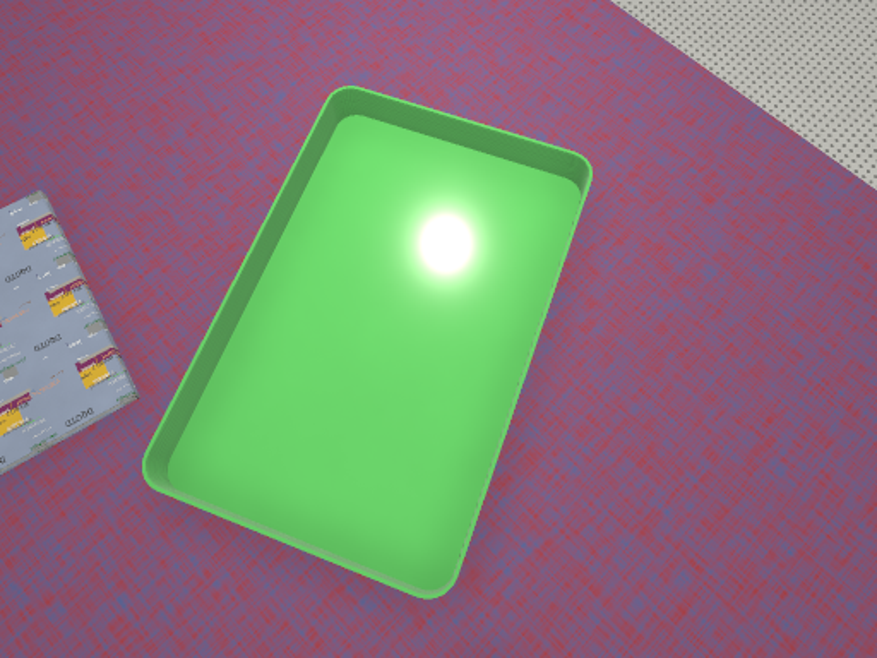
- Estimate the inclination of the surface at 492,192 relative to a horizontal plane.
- about 0°
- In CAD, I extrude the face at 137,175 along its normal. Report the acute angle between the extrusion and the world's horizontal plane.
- about 90°
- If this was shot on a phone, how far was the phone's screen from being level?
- about 19°
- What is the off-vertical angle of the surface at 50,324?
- about 90°
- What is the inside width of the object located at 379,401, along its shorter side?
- about 0.258 m
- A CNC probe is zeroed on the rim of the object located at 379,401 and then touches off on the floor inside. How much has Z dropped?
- about 0.040 m
